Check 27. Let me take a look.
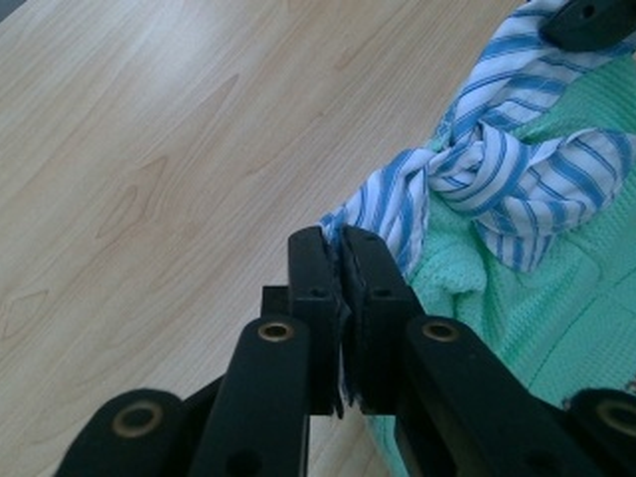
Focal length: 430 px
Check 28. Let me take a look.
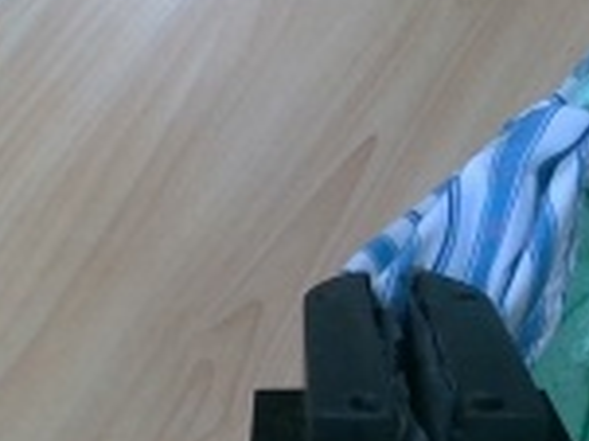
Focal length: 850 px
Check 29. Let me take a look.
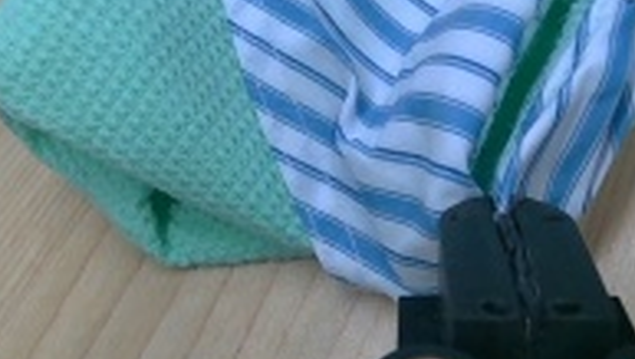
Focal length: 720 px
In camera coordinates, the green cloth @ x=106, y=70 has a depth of 13.4 cm.
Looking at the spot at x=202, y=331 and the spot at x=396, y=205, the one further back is the spot at x=202, y=331.
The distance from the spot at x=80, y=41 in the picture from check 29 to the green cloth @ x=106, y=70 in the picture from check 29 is 0.7 cm.
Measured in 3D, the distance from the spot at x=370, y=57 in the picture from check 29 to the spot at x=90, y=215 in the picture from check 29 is 7.0 cm.
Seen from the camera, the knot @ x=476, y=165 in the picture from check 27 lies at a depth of 10.2 cm.
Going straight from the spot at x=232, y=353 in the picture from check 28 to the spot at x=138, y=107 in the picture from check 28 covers 11.1 cm.
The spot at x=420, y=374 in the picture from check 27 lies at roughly 6.5 cm from the camera.
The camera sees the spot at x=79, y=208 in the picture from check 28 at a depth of 31.3 cm.
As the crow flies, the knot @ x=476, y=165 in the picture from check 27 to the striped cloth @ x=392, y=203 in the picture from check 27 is 2.3 cm.
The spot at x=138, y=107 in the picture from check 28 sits 33.0 cm from the camera.
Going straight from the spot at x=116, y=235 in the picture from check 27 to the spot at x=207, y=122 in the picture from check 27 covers 8.7 cm.
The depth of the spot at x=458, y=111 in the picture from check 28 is 29.8 cm.
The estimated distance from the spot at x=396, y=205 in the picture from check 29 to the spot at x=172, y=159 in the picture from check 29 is 4.6 cm.
